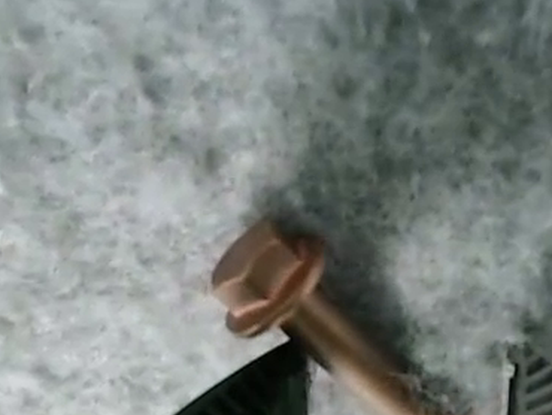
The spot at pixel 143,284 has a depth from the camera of five inches.
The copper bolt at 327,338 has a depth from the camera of five inches.
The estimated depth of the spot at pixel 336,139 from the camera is five inches.
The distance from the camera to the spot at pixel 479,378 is five inches.
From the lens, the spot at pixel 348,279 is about five inches away.
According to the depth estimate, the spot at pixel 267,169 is five inches from the camera.
